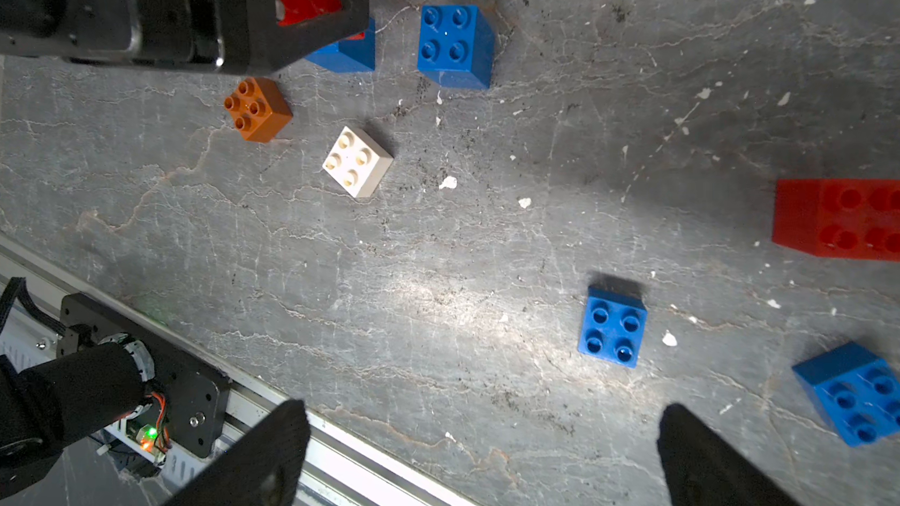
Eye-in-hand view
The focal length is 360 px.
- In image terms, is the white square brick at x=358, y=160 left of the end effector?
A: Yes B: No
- A
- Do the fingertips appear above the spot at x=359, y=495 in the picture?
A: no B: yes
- B
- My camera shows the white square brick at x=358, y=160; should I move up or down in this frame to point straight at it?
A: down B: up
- B
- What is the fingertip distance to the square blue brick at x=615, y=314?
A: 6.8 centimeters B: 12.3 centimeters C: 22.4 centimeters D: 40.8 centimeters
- B
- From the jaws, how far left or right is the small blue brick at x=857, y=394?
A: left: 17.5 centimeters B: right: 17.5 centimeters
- B
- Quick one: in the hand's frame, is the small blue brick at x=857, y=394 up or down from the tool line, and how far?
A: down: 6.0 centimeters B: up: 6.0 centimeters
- A
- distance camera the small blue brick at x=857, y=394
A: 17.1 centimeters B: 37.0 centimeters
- A
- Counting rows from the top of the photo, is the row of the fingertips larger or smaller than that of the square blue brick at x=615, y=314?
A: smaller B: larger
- B
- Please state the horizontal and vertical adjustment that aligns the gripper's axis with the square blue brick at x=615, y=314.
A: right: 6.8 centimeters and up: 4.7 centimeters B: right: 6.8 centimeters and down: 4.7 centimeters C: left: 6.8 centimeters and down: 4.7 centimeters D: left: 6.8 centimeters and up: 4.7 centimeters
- B
